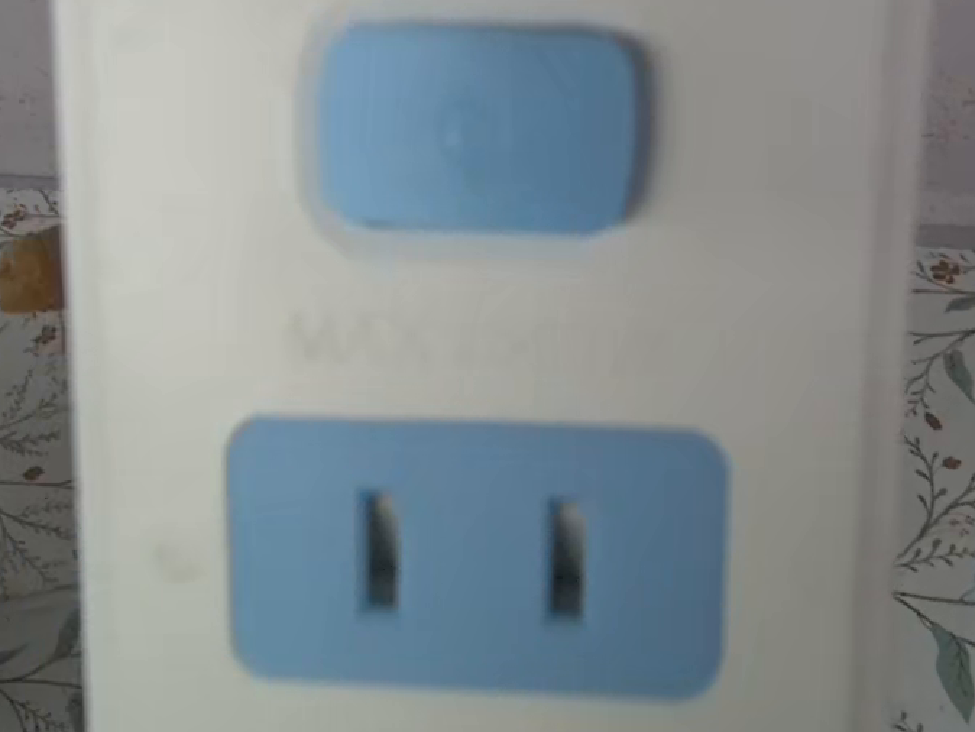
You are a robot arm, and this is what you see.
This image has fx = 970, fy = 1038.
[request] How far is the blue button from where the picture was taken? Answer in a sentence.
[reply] That's 0.06 m.
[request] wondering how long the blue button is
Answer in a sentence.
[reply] I'd guess 0.02 m.
